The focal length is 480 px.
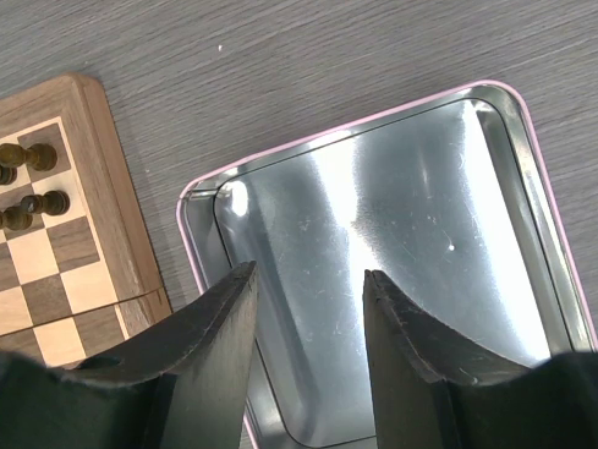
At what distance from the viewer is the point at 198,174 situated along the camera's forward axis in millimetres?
309

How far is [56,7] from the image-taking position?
31.8 cm

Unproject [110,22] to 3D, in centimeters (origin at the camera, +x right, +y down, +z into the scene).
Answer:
(-12.2, -13.1, 31.1)

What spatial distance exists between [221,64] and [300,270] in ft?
0.451

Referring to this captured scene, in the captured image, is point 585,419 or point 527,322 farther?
point 527,322

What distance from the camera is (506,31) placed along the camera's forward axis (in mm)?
263

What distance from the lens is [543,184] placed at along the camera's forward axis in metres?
0.238

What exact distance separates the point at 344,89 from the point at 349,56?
0.019 meters

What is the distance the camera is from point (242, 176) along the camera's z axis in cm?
29.9

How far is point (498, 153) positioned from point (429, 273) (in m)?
0.079

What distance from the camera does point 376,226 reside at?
286mm

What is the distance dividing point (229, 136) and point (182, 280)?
0.099 metres

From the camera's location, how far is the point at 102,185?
0.295m

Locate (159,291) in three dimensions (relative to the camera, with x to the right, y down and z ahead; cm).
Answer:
(-9.0, 4.3, 31.2)

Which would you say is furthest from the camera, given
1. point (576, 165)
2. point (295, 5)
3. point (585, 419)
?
point (295, 5)

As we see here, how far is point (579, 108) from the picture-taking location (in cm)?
25.8

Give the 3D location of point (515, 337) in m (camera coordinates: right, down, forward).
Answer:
(0.127, 0.066, 0.275)

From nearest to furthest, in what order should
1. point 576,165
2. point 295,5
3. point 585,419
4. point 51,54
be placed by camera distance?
point 585,419, point 576,165, point 295,5, point 51,54

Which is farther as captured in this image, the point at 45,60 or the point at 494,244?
the point at 45,60

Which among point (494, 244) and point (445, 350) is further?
point (494, 244)

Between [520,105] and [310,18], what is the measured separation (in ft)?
0.450

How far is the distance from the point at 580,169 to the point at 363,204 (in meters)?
0.123

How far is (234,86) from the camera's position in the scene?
0.298 m
